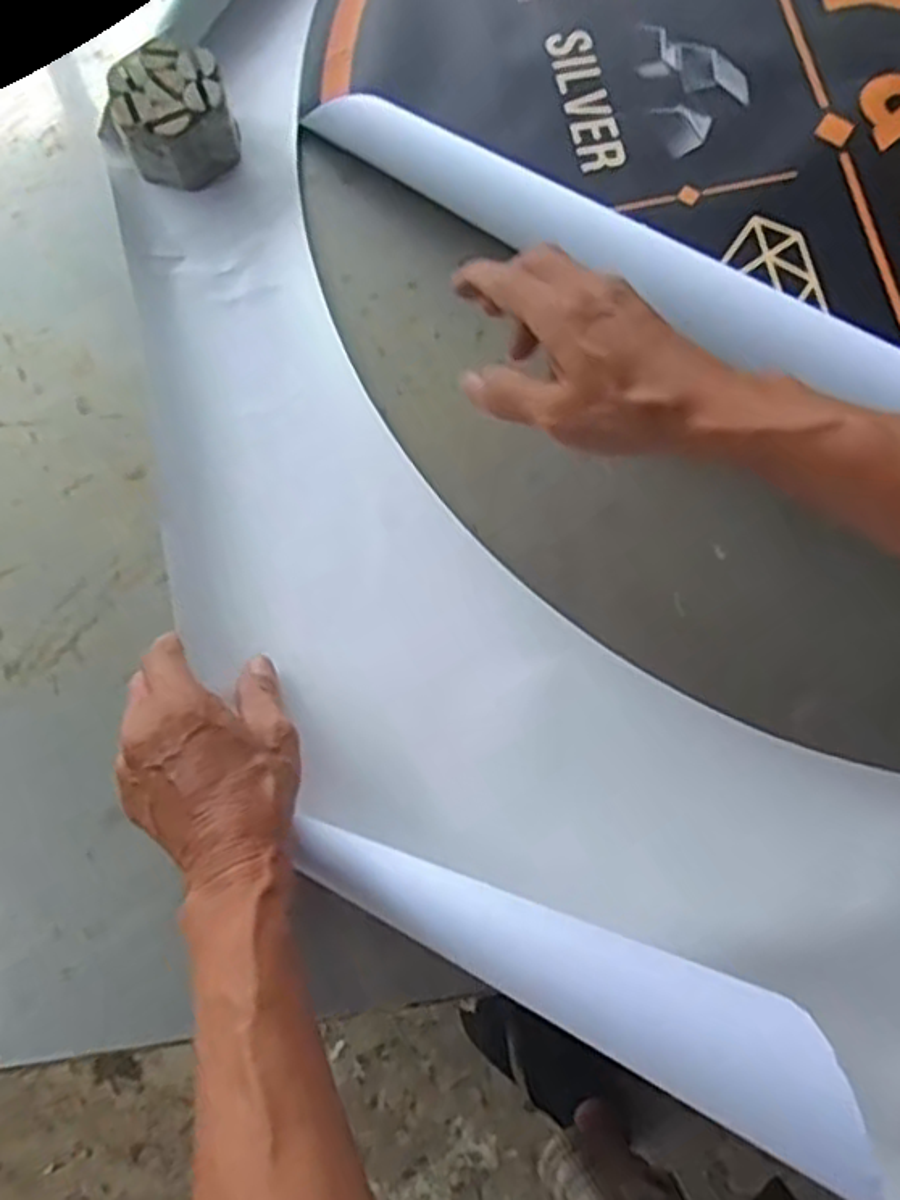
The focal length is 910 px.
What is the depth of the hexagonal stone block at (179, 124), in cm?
59.2
